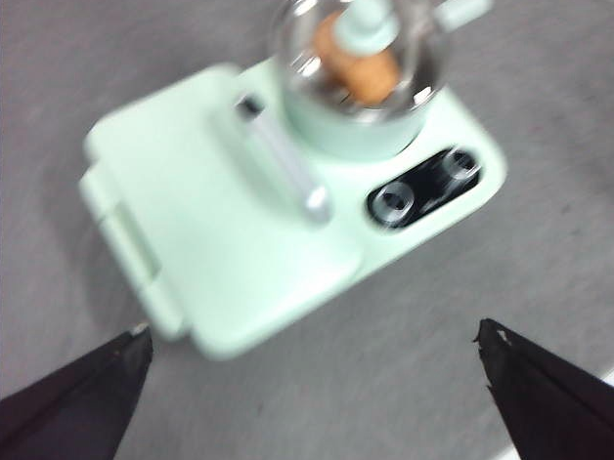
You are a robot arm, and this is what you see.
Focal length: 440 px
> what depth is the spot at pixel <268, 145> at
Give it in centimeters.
About 37.8 cm
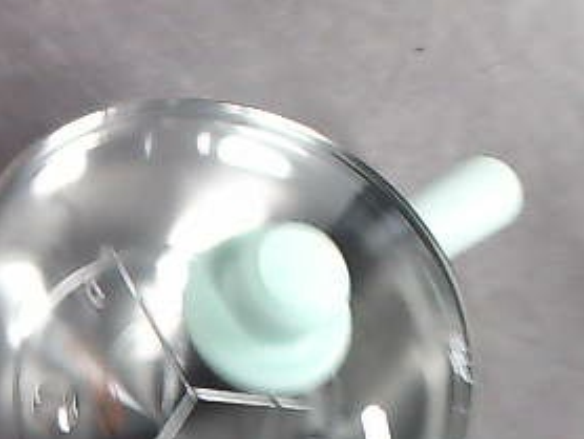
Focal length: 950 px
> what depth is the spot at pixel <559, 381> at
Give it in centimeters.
About 50.5 cm
